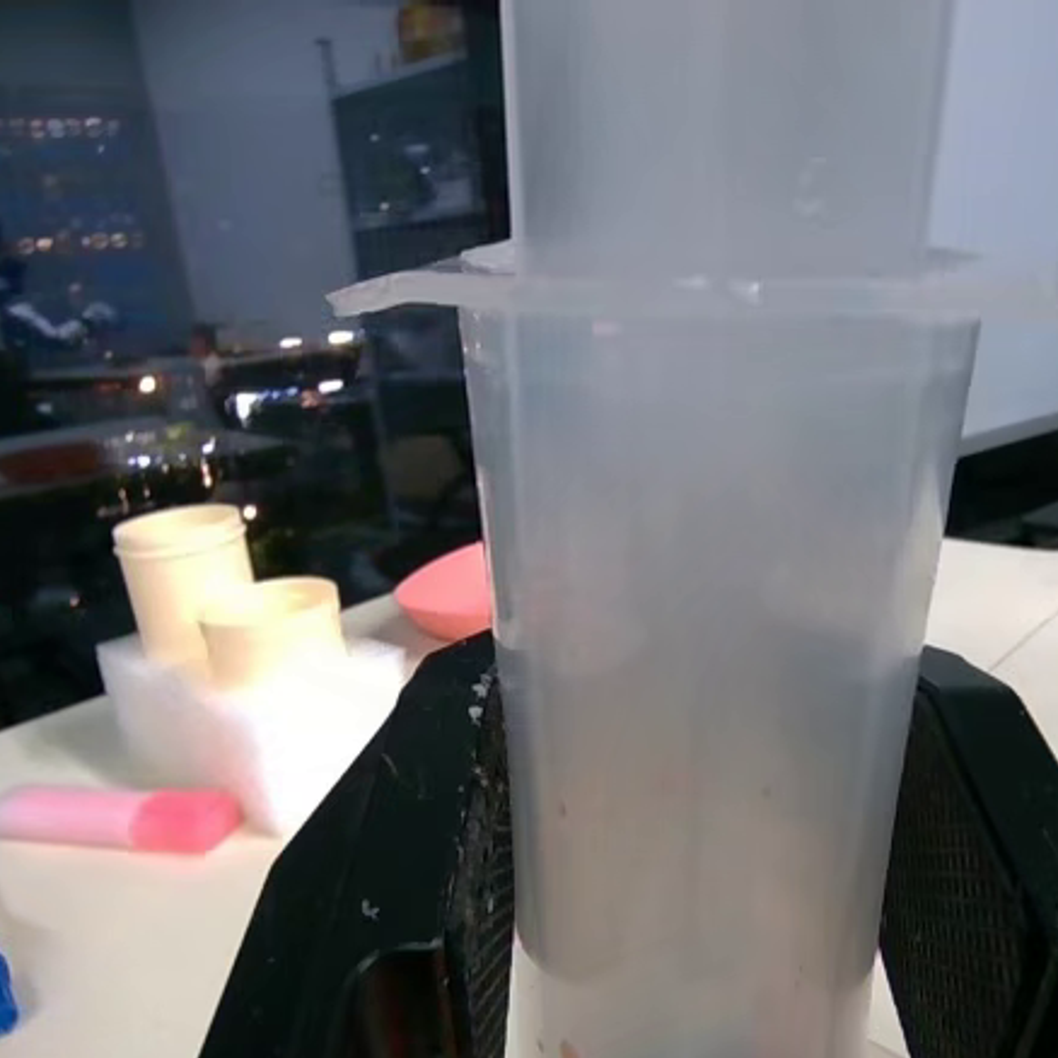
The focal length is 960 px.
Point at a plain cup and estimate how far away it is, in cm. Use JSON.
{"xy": [187, 554], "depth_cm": 43.9}
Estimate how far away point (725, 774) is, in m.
0.072
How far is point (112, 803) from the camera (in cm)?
40.9
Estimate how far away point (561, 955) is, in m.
0.083
